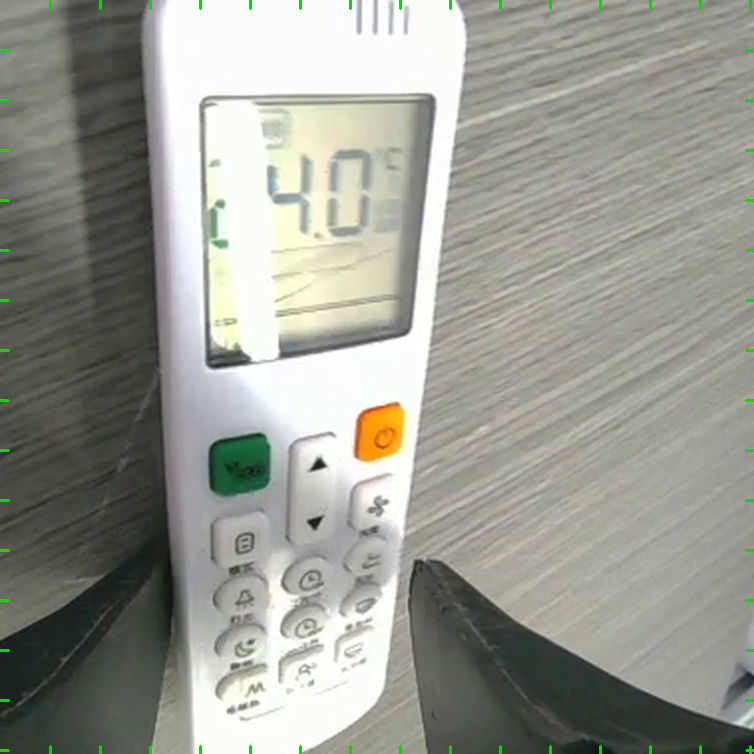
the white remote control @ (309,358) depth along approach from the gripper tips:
0.010 m
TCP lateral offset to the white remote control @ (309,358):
right 0.004 m
